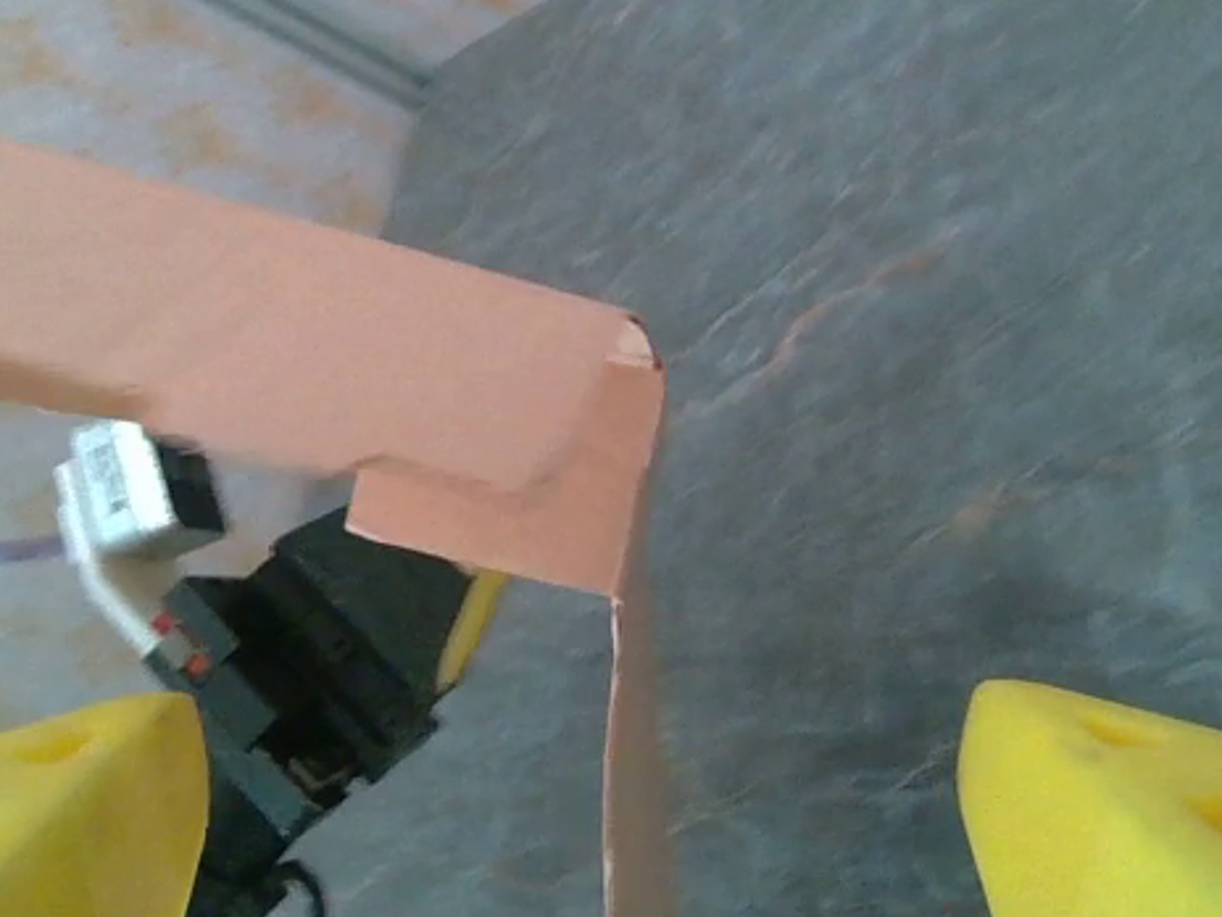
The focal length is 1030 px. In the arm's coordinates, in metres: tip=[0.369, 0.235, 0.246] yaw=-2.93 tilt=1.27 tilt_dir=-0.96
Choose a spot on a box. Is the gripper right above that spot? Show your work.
Box: pixel (225, 328)
Where the gripper would land: right of the picture
Error right in the picture ~ -0.065 m
Error up in the picture ~ 0.073 m
Picture right, in the arm's axes = (cos(yaw), sin(yaw)) = (cos(-2.93), sin(-2.93)) = (-0.978, -0.210)
Picture up, in the arm's axes = (-sin(yaw), cos(yaw)) = (0.210, -0.978)
Move = error right * picture right + error up * picture up = -0.065 * (-0.978, -0.210) + 0.073 * (0.210, -0.978) = (0.079, -0.058) m
Goal = tip + move = (0.369, 0.235) + (0.079, -0.058) = (0.448, 0.177) m
Length of the move = sqrt(0.079**2 + (-0.058)**2) = 0.098 m
Lined up (within 0.02 m)? 0.098 >= 0.02, so no
